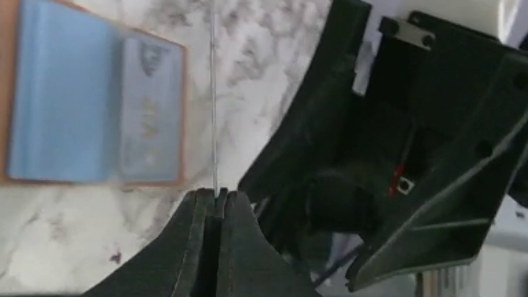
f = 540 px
### How far away is the pale printed credit card located at (150, 132) from the hand's fingertips?
(A) 25 mm (B) 215 mm (C) 105 mm (D) 52 mm
B

